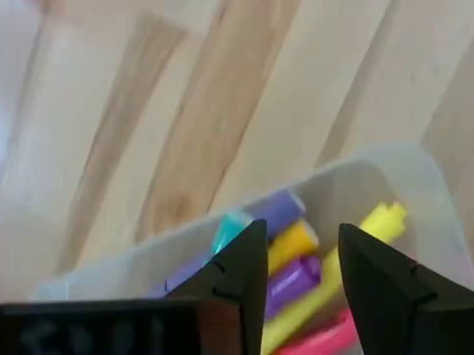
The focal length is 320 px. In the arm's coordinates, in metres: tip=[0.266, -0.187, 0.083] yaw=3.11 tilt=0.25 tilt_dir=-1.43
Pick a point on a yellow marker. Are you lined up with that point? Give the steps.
Yellow marker: pixel (295, 243)
Spot straight below the gripper: (301, 202)
Gap right in the picture ≈ -0.003 m
Gap up in the picture ≈ -0.021 m
Picture right, in the arm's axes = (cos(yaw), sin(yaw)) = (cos(3.11), sin(3.11)) = (-1.000, 0.032)
Picture up, in the arm's axes = (-sin(yaw), cos(yaw)) = (-0.032, -1.000)
Move = gap right × picture right + gap up × picture up = -0.003 × (-1.000, 0.032) + (-0.021) × (-0.032, -1.000) = (0.004, 0.021) m
New position = tip + move = (0.266, -0.187) + (0.004, 0.021) = (0.270, -0.166) m
Length of the move = √(0.004² + 0.021²) = 0.021 m
Lined up (within 0.02 m)? 0.021 ≥ 0.02, so no
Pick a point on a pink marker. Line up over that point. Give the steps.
Pink marker: pixel (335, 339)
Spot straight below the gripper: (301, 202)
Gap right in the picture ≈ 0.018 m
Gap up in the picture ≈ -0.075 m
Picture right, in the arm's axes = (cos(yaw), sin(yaw)) = (cos(3.11), sin(3.11)) = (-1.000, 0.032)
Picture up, in the arm's axes = (-sin(yaw), cos(yaw)) = (-0.032, -1.000)
Move = gap right × picture right + gap up × picture up = 0.018 × (-1.000, 0.032) + (-0.075) × (-0.032, -1.000) = (-0.016, 0.076) m
New position = tip + move = (0.266, -0.187) + (-0.016, 0.076) = (0.250, -0.111) m
Length of the move = √((-0.016)² + 0.076²) = 0.078 m
Lined up to begin with (within 0.02 m)? 0.078 ≥ 0.02, so no
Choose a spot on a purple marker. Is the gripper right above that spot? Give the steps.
Purple marker: pixel (297, 279)
Spot straight below the gripper: (301, 202)
Gap right in the picture ≈ -0.003 m
Gap up in the picture ≈ -0.038 m
Picture right, in the arm's axes = (cos(yaw), sin(yaw)) = (cos(3.11), sin(3.11)) = (-1.000, 0.032)
Picture up, in the arm's axes = (-sin(yaw), cos(yaw)) = (-0.032, -1.000)
Move = gap right × picture right + gap up × picture up = -0.003 × (-1.000, 0.032) + (-0.038) × (-0.032, -1.000) = (0.004, 0.038) m
New position = tip + move = (0.266, -0.187) + (0.004, 0.038) = (0.270, -0.149) m
Length of the move = √(0.004² + 0.038²) = 0.038 m
Lined up (within 0.02 m)? 0.038 ≥ 0.02, so no
